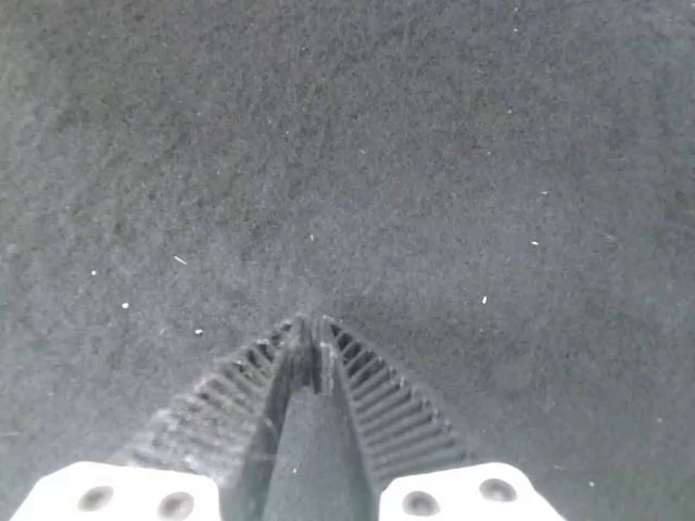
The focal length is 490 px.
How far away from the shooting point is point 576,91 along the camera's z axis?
142 mm

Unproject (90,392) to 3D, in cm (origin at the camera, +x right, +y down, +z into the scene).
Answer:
(-7.2, 4.0, 14.1)

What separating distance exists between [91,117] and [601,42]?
0.151 metres

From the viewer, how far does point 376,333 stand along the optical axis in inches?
5.47

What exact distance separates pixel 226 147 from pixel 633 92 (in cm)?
11.8

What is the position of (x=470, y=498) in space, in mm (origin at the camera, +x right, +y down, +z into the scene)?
(20, 37, 75)

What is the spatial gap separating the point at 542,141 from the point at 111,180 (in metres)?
0.126

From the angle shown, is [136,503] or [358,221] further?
[358,221]

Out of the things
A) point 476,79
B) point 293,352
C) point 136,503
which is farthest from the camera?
point 476,79

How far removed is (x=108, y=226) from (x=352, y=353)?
0.083 metres

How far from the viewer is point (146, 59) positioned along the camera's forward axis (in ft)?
0.490

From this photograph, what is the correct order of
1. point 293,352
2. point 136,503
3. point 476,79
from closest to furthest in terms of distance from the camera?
1. point 136,503
2. point 293,352
3. point 476,79

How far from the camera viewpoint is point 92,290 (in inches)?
5.67

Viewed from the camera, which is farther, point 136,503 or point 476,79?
point 476,79

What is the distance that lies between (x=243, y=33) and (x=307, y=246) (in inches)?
2.65

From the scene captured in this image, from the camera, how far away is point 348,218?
0.466 ft

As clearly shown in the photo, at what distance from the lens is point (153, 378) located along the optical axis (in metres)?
0.141

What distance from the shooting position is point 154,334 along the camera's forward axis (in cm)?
14.2

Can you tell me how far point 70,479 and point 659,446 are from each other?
140 millimetres

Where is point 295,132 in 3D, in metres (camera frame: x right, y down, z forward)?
(-0.013, -0.036, 0.145)

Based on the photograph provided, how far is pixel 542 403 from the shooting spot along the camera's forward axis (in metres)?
0.135

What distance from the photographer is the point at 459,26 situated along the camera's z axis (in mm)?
145

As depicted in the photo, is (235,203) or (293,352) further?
(235,203)
